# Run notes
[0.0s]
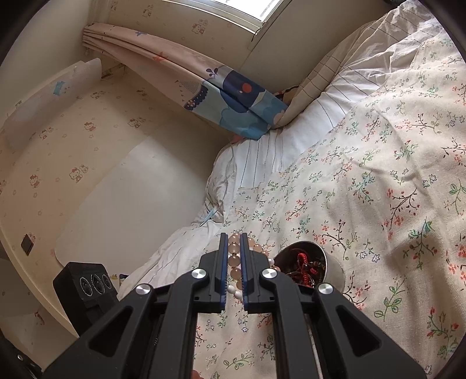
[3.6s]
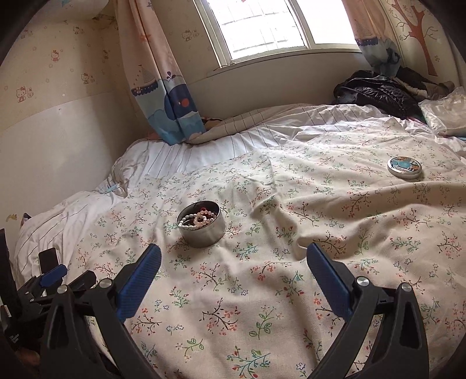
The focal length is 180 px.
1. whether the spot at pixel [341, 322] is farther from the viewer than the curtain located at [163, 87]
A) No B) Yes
A
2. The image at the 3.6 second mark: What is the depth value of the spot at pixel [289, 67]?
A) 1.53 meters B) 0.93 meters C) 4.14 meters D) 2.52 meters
B
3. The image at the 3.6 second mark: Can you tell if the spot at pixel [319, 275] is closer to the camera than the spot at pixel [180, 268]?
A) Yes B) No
A
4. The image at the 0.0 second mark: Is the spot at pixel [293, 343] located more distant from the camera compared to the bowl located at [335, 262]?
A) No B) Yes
A
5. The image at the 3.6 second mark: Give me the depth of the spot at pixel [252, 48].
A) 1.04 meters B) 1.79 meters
A
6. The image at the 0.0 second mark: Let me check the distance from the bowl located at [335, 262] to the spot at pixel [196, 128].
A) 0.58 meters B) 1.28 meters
B
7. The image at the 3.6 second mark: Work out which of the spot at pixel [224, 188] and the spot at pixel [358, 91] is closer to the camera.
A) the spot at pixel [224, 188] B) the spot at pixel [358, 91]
A
